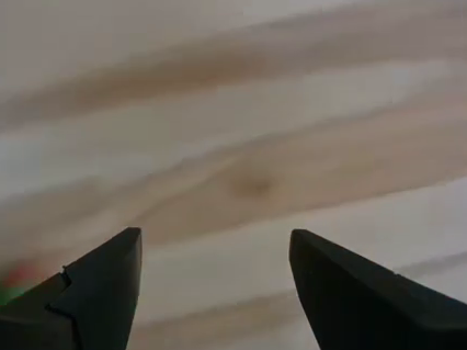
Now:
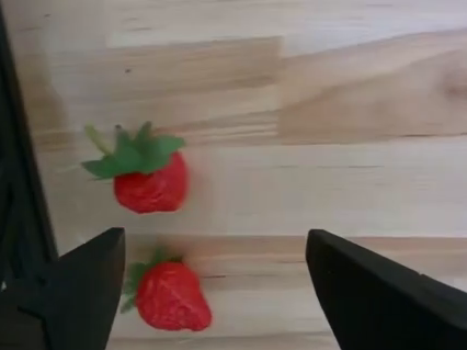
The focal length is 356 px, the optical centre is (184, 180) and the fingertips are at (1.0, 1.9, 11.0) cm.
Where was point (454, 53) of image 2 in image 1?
[240, 162]
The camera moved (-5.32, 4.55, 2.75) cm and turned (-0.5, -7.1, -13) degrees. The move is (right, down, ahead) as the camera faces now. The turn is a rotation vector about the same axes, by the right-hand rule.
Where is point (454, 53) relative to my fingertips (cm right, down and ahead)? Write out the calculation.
Match in image 1: (240, 162)
Lens distortion: small
Without the rotation = (240, 162) rotated by (0.5, 7.1, 13) degrees = (289, 177)
Disparity in x = 289 - 454 = -165 px
Pixels from centre = 289 - 184 = 105 px
Depth = (focal length * move right - pixels from centre * move ahead) / disparity = (356 * (-5.32) - 105 * 2.75) / (-165) = (-1893.92 - 288.75) / (-165) = -2182.67 / (-165) = 13.2 cm
Right of the camera = (x - centre x) * depth / focal length = (454 - 184) * 13.2 / 356 = 10.0 cm
Down from the camera = (y - centre y) * depth / focal length = (53 - 180) * 13.2 / 356 = -4.7 cm
Offset = (right, down, depth) - fingertips = (10.0, -4.7, 13.2) - (1.0, 1.9, 11.0) = (9.0, -6.6, 2.2) cm
If I closed now, would that point be between the fingertips? no
